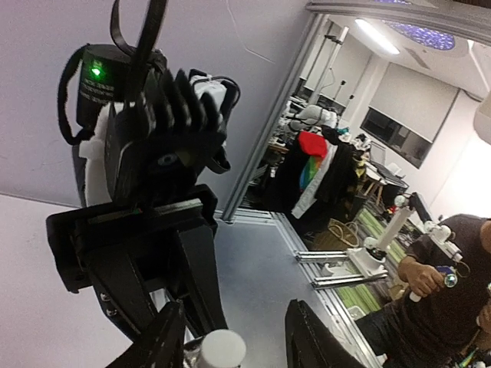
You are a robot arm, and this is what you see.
Figure out the distance from the fingertips to the white cap at (222,346).
(A) 3.4cm
(B) 1.8cm
(B)
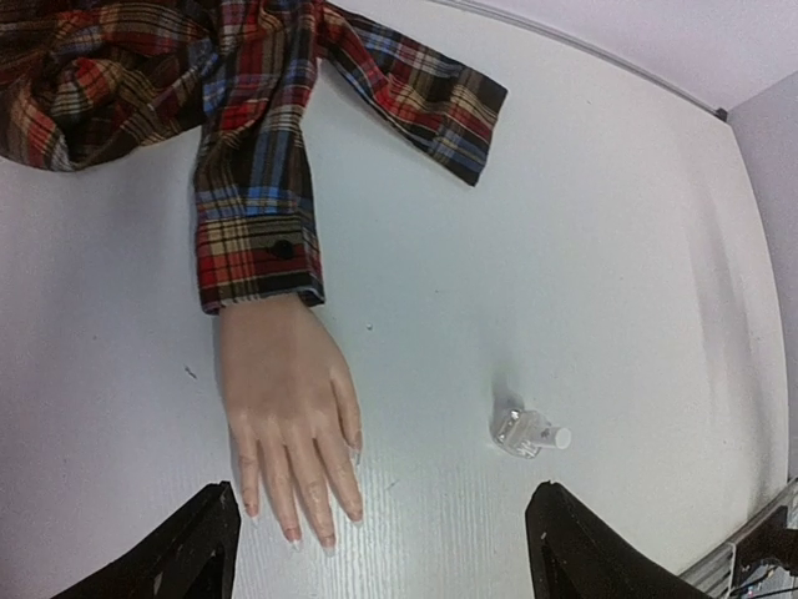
Figure out the distance from the fingertips to the plaid sleeve at (437,100).
(A) 11.6cm
(B) 20.2cm
(C) 6.6cm
(D) 35.4cm
(D)
